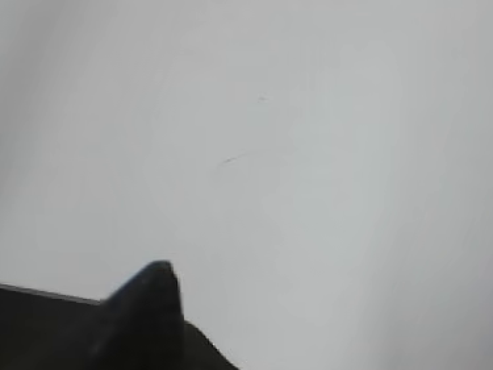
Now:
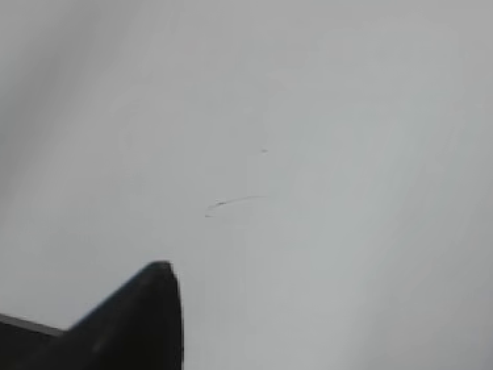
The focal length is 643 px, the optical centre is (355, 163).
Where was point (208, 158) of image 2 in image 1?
[200, 114]
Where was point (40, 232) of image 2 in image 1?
[45, 203]
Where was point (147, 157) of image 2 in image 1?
[140, 118]
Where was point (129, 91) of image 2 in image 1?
[113, 48]
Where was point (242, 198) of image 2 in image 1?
[238, 153]
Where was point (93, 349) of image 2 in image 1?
on the gripper
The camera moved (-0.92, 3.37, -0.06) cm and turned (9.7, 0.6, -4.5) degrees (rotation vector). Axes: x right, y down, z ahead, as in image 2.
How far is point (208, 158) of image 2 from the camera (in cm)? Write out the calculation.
Match in image 1: (200, 114)
Lens distortion: small
With the camera's turn undone = (200, 114) rotated by (-9.7, -0.6, 4.5) degrees = (193, 211)
Disparity in y = 211 − 158 = 53 px
Pixels from centre = 211 − 163 = 48 px
Depth = (focal length × move down − pixels from centre × move ahead) ÷ disparity = (643 × 3.37 − 48 × (-0.06)) ÷ 53 = (2166.91 − (-2.88)) ÷ 53 = 2169.79 ÷ 53 = 40.9 cm
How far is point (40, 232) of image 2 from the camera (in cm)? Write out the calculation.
Match in image 1: (45, 203)
Lens distortion: small
With the camera's turn undone = (45, 203) rotated by (-9.7, -0.6, 4.5) degrees = (23, 289)
Disparity in y = 289 − 232 = 57 px
Pixels from centre = 289 − 163 = 126 px
Depth = (focal length × move down − pixels from centre × move ahead) ÷ disparity = (643 × 3.37 − 126 × (-0.06)) ÷ 57 = (2166.91 − (-7.56)) ÷ 57 = 2174.47 ÷ 57 = 38.1 cm
